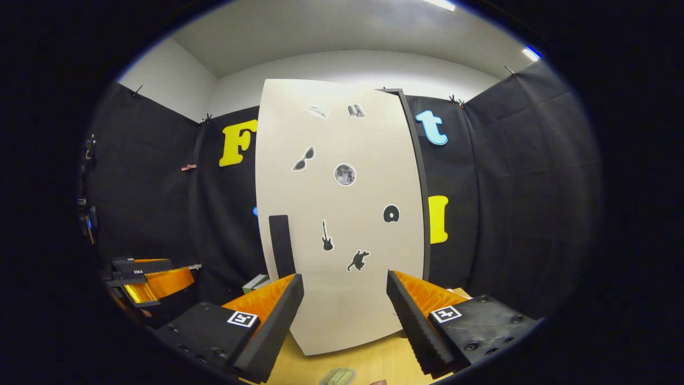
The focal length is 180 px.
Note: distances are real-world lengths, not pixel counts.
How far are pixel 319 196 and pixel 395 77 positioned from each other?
4.080 ft

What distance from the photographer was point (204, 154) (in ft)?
2.567

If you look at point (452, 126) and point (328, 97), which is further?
point (452, 126)

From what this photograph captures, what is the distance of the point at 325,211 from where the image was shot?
1.131 feet

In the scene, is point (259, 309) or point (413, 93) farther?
point (413, 93)

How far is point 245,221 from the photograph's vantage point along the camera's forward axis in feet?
2.744

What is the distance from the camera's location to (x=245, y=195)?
2.803ft

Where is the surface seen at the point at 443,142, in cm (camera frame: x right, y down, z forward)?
(64.4, -36.0, 96.7)

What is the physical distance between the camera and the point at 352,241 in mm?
353

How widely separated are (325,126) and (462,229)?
1.093m

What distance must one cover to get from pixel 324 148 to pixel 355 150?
67 mm

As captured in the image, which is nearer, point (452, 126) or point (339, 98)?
point (339, 98)

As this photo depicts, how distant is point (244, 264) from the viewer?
79.0cm

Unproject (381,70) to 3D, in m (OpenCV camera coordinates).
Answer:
(0.299, -1.023, 1.011)

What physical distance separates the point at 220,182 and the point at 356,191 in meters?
0.846

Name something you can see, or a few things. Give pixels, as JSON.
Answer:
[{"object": "handle", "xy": [281, 245]}]

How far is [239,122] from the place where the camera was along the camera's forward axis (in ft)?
2.915

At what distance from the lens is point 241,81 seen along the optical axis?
898 millimetres
